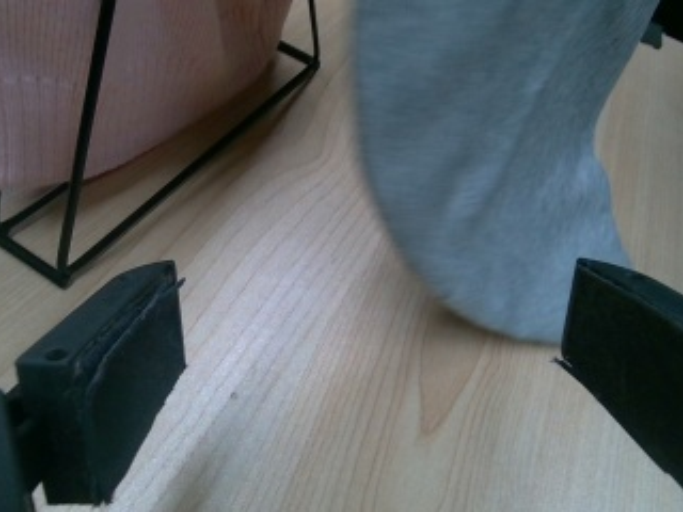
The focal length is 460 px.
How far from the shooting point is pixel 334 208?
0.712 feet

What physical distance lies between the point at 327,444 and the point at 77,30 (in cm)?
14.8

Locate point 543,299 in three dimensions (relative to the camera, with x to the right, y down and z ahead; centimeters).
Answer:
(8.7, 1.9, 20.3)

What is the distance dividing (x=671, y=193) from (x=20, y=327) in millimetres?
345

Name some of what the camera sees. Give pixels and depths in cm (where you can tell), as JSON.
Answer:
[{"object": "grey hat", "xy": [500, 150]}, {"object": "pink hat", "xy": [73, 73], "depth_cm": 13.7}]

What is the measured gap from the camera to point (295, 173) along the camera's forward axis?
0.734 feet

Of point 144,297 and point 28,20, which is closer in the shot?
point 144,297

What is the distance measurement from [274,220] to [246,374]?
0.071 metres

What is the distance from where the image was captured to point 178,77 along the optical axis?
18.6 cm

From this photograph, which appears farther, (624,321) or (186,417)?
(186,417)

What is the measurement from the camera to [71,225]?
0.151 metres

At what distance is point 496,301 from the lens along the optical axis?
7.39 inches

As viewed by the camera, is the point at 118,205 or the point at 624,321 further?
the point at 118,205

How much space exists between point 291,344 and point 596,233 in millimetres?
157

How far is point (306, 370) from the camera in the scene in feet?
0.553

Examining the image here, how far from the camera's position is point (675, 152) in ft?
1.043

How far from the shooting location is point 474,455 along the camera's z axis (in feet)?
0.543

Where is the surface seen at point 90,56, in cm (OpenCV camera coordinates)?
(-7.5, -5.9, 13.4)
